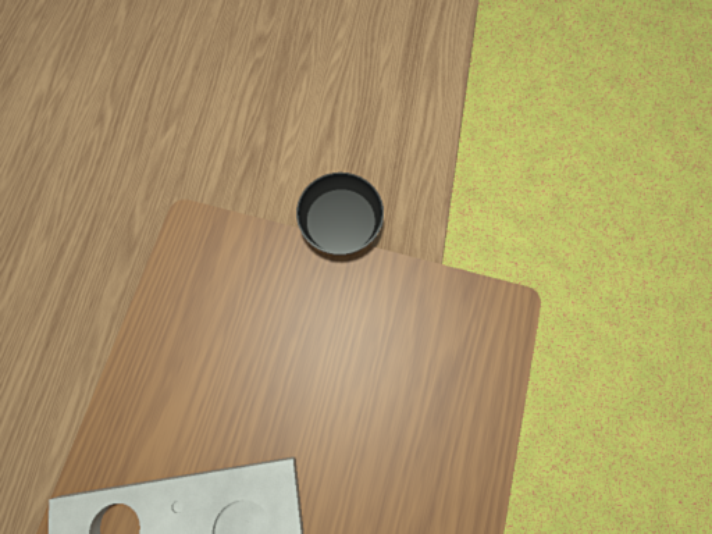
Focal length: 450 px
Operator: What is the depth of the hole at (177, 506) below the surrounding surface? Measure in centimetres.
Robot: 0.3
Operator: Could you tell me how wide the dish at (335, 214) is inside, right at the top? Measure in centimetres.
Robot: 8.4
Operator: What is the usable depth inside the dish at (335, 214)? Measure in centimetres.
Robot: 2.4
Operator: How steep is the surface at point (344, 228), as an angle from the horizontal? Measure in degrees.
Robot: 0
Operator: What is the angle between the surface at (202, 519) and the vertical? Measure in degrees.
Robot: 90
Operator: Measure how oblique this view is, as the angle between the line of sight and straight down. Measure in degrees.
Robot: 16
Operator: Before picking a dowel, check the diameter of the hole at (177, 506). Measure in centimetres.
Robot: 1.0
